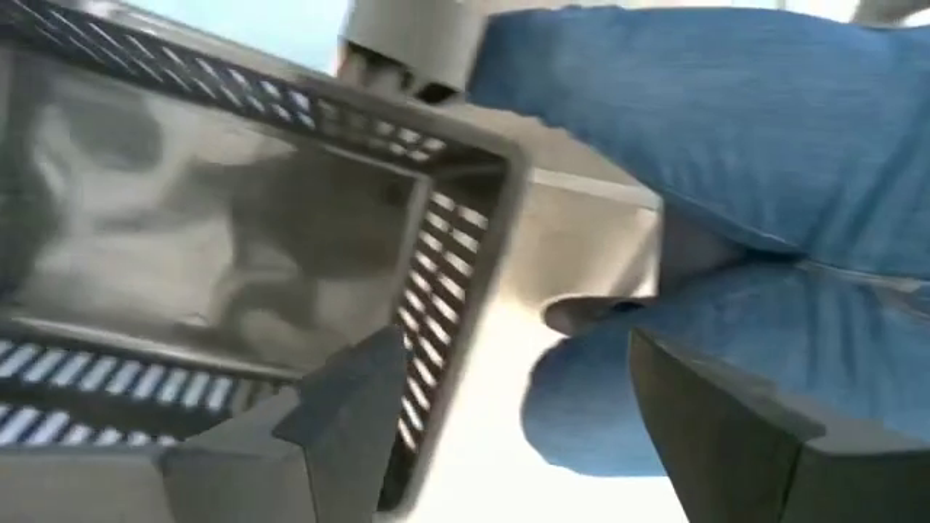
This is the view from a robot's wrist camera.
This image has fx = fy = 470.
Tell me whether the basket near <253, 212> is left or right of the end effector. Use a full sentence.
To bring the tool in line with the basket near <253, 212>, nudge it left.
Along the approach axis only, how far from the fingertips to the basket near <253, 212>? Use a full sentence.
Along where the gripper points, the separation between its tips and the basket near <253, 212> is 0.06 m.
